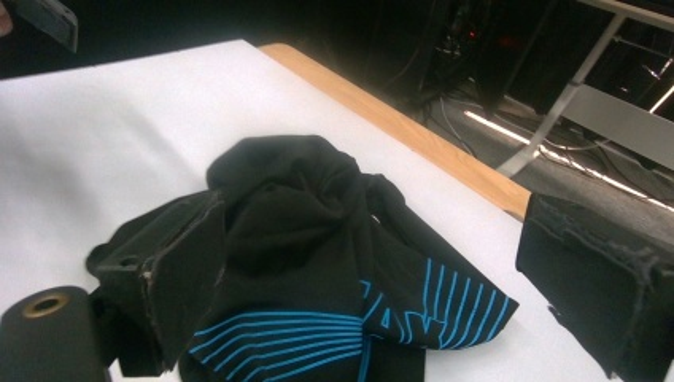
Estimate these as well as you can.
What is the depth value of the garment at pixel 318,239? -> It's about 0.241 m away.
Point 251,54 is how far from the camera? -> Looks like 0.593 m.
